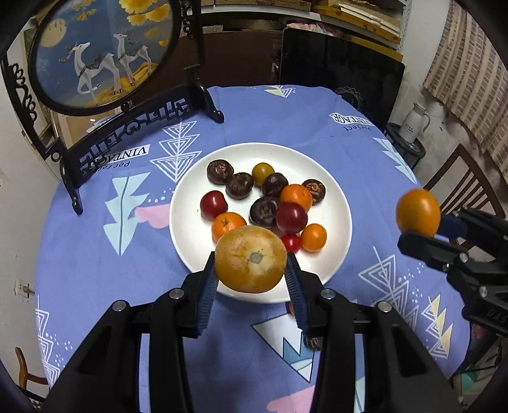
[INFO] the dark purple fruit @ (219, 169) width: 0.041 metres
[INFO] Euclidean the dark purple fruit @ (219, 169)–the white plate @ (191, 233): 0.105 metres
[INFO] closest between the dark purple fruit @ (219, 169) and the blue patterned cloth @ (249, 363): The blue patterned cloth
